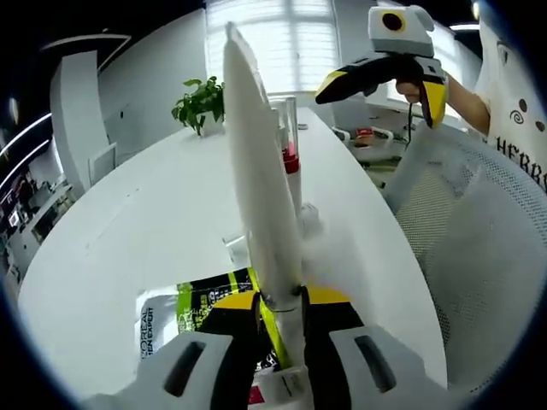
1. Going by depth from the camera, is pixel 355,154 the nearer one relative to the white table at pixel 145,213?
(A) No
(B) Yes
A
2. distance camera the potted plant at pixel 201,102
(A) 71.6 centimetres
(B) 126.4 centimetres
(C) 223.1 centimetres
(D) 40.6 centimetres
A
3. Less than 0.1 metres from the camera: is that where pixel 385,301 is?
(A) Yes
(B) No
B
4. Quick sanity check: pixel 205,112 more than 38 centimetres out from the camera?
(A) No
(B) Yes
B
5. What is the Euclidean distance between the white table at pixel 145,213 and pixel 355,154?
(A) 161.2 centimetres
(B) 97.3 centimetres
A
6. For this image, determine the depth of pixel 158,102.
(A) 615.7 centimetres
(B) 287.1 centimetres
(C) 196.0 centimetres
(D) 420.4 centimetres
C
